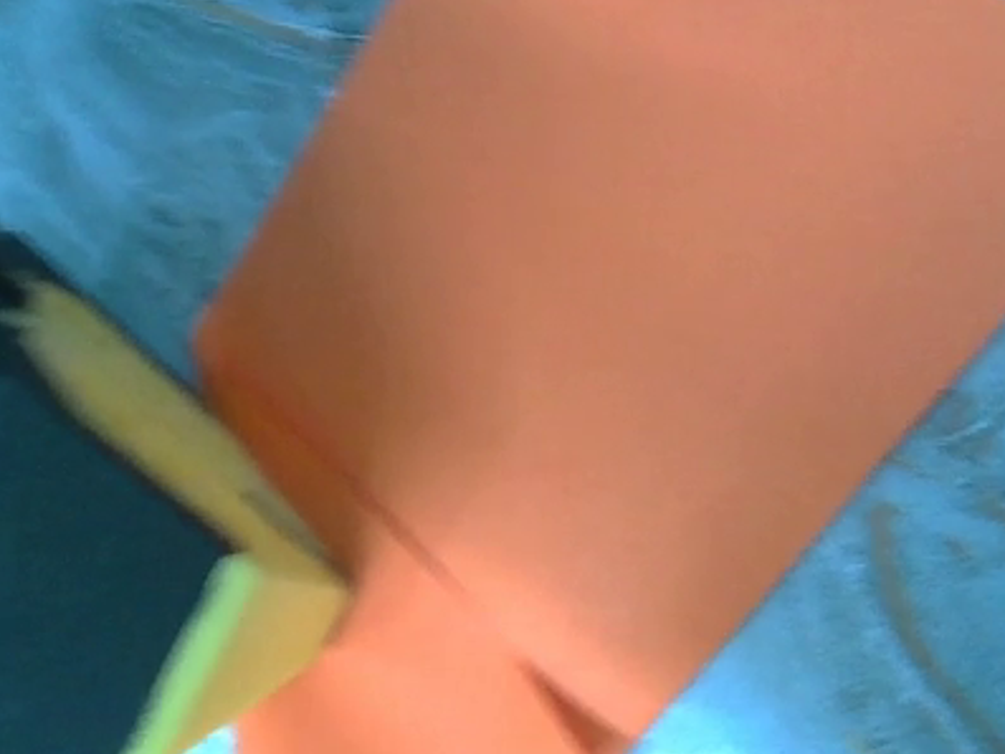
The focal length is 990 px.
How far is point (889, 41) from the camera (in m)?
0.119
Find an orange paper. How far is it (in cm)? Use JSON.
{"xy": [682, 175], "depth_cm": 13.0}
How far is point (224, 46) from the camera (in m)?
0.160
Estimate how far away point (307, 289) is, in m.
0.155
